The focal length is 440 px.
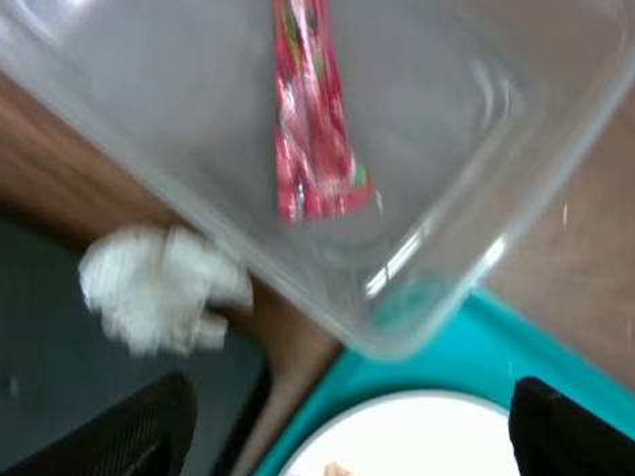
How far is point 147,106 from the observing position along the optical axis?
26.6cm

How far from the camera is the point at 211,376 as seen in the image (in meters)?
0.262

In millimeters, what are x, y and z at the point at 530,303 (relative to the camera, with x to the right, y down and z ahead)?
(130, 40, 259)

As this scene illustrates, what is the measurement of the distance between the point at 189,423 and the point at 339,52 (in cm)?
22.9

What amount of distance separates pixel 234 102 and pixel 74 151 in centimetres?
9.7

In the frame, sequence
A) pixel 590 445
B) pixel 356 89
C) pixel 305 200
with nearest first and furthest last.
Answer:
pixel 590 445 → pixel 305 200 → pixel 356 89

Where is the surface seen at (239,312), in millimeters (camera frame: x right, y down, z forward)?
(-45, 43, 264)

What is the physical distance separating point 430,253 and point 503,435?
11.4cm

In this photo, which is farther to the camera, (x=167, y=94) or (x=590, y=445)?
(x=167, y=94)

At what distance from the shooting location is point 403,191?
261 millimetres

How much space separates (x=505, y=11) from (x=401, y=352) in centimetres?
22.5

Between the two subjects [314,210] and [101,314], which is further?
[101,314]

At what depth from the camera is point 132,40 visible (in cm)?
26.7

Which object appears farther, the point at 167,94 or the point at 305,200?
the point at 167,94

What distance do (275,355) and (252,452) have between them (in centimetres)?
5.8

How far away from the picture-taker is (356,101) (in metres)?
0.263

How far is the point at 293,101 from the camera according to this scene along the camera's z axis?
0.224 meters

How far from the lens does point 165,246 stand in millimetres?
263

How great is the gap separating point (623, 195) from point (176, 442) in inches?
11.26

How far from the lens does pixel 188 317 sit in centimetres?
26.3

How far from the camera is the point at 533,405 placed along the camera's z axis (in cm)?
8.1

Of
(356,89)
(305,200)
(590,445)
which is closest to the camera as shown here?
(590,445)

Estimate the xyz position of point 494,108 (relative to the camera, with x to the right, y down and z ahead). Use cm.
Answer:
(10.8, -8.0, 26.2)
